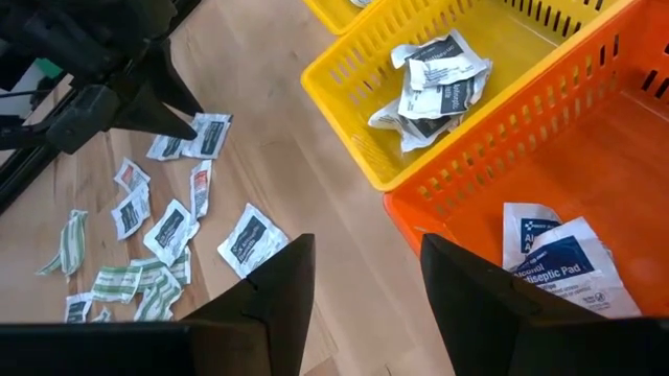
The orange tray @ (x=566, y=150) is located 14.5cm from the end effector's fingertips.
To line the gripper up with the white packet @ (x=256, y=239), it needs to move 8.1cm to the left.
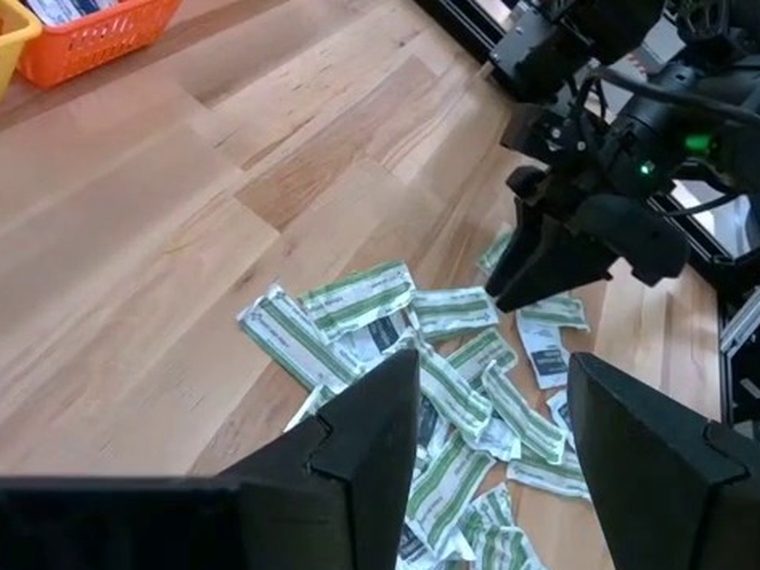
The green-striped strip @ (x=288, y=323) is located 22.7cm from the end effector's fingertips.
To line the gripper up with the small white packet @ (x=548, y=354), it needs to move 7.0cm to the right.
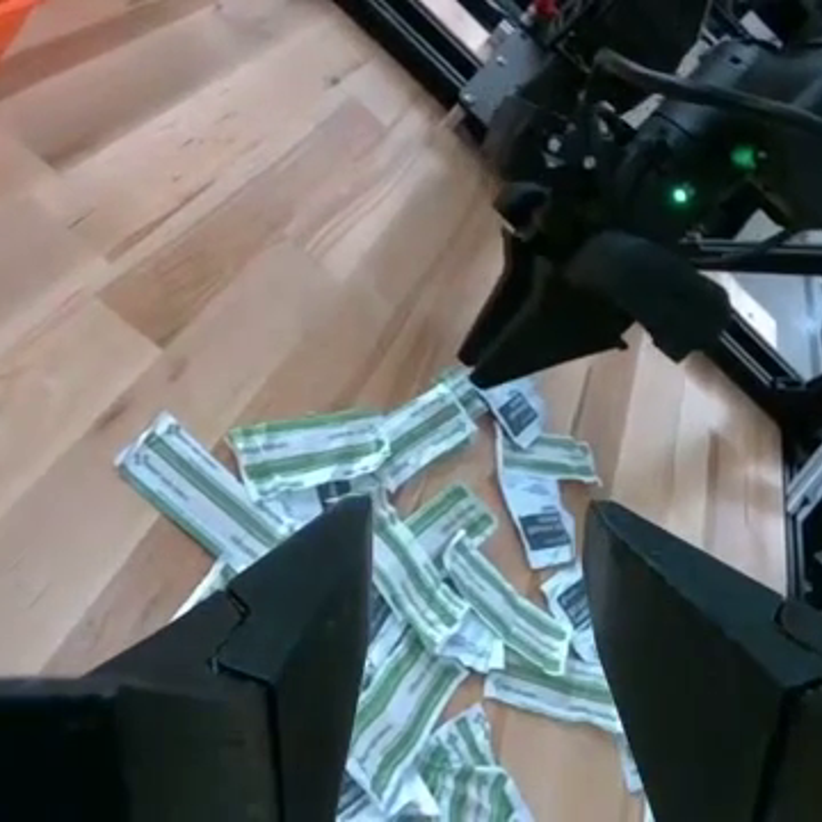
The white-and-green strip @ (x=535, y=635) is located 29.4cm from the end effector's fingertips.
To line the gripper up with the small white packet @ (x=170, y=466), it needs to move 11.5cm to the left.
